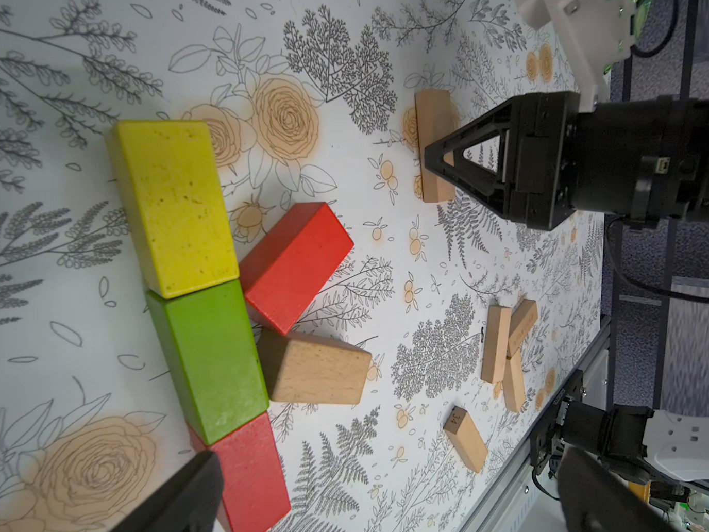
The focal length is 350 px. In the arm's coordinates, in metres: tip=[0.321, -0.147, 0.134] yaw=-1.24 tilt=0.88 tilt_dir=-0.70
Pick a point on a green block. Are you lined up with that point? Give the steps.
Green block: at (202, 320)
Going straight down, the gripper lands at: (247, 381)
Gap right in the image ≈ -0.019 m
Gap up in the image ≈ 0.029 m
Image right, in the arm's axes = (cos(yaw), sin(yaw)) = (cos(-1.24), sin(-1.24)) = (0.325, -0.946)
Image up, in the arm's axes = (-sin(yaw), cos(yaw)) = (0.946, 0.325)
Move = gap right · image right + gap up · image up = -0.019 · (0.325, -0.946) + 0.029 · (0.946, 0.325) = (0.021, 0.027) m
Goal = tip + move = (0.321, -0.147) + (0.021, 0.027) = (0.342, -0.120) m
Length of the move = √(0.021² + 0.027²) = 0.034 m
Lined up (within 0.02 m)? 0.034 ≥ 0.02, so no
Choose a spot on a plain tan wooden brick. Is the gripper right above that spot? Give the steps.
Plain tan wooden brick: at (316, 368)
Going straight down, the gripper lands at: (247, 381)
Gap right in the image ≈ 0.036 m
Gap up in the image ≈ -0.003 m
Image right, in the arm's axes = (cos(yaw), sin(yaw)) = (cos(-1.24), sin(-1.24)) = (0.325, -0.946)
Image up, in the arm's axes = (-sin(yaw), cos(yaw)) = (0.946, 0.325)
Move = gap right · image right + gap up · image up = 0.036 · (0.325, -0.946) + (-0.003) · (0.946, 0.325) = (0.009, -0.035) m
Goal = tip + move = (0.321, -0.147) + (0.009, -0.035) = (0.330, -0.182) m
Length of the move = √(0.009² + (-0.035)²) = 0.036 m
Lined up (within 0.02 m)? 0.036 ≥ 0.02, so no
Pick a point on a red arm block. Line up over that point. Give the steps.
Red arm block: at (302, 250)
Going straight down, the gripper lands at: (247, 381)
Gap right in the image ≈ 0.027 m
Gap up in the image ≈ 0.054 m
Image right, in the arm's axes = (cos(yaw), sin(yaw)) = (cos(-1.24), sin(-1.24)) = (0.325, -0.946)
Image up, in the arm's axes = (-sin(yaw), cos(yaw)) = (0.946, 0.325)
Move = gap right · image right + gap up · image up = 0.027 · (0.325, -0.946) + 0.054 · (0.946, 0.325) = (0.060, -0.008) m
Goal = tip + move = (0.321, -0.147) + (0.060, -0.008) = (0.381, -0.155) m
Length of the move = √(0.060² + (-0.008)²) = 0.061 m
Lined up before the move (within 0.02 m)? 0.061 ≥ 0.02, so no
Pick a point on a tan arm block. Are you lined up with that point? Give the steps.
Tan arm block: at (525, 314)
Going straight down, the gripper lands at: (247, 381)
Gap right in the image ≈ 0.335 m
Gap up in the image ≈ -0.020 m (as if seen from straight overhead; perspective puts the point's pixel above the landing spot)
Image right, in the arm's axes = (cos(yaw), sin(yaw)) = (cos(-1.24), sin(-1.24)) = (0.325, -0.946)
Image up, in the arm's axes = (-sin(yaw), cos(yaw)) = (0.946, 0.325)
Move = gap right · image right + gap up · image up = 0.335 · (0.325, -0.946) + (-0.020) · (0.946, 0.325) = (0.090, -0.323) m
Goal = tip + move = (0.321, -0.147) + (0.090, -0.323) = (0.411, -0.470) m
Length of the move = √(0.090² + (-0.323)²) = 0.335 m
Lined up (within 0.02 m)? 0.335 ≥ 0.02, so no
